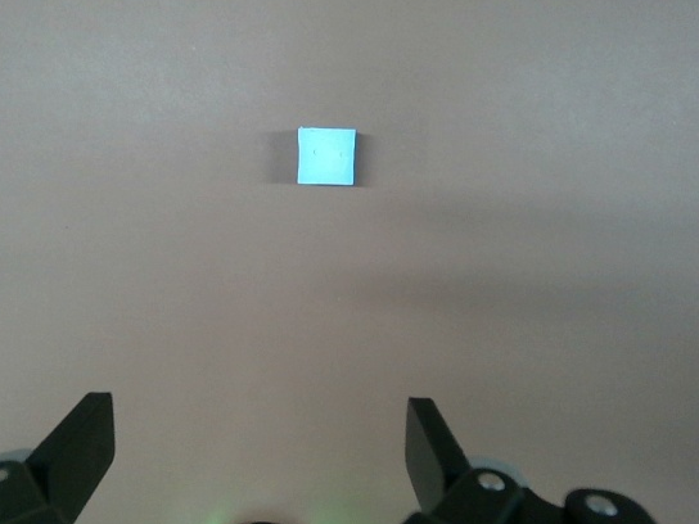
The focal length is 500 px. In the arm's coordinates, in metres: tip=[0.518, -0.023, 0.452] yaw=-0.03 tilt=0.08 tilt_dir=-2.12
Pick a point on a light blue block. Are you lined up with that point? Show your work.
Light blue block: pixel (327, 148)
Going straight down, the gripper lands at: (299, 229)
Error right in the picture ≈ 0.033 m
Error up in the picture ≈ 0.096 m
Picture right, in the arm's axes = (cos(yaw), sin(yaw)) = (cos(-0.03), sin(-0.03)) = (1.000, -0.030)
Picture up, in the arm's axes = (-sin(yaw), cos(yaw)) = (0.030, 1.000)
Move = error right × picture right + error up × picture up = 0.033 × (1.000, -0.030) + 0.096 × (0.030, 1.000) = (0.036, 0.095) m
New position = tip + move = (0.518, -0.023) + (0.036, 0.095) = (0.554, 0.072) m
Length of the move = √(0.036² + 0.095²) = 0.102 m
Lined up (within 0.02 m)? 0.102 ≥ 0.02, so no
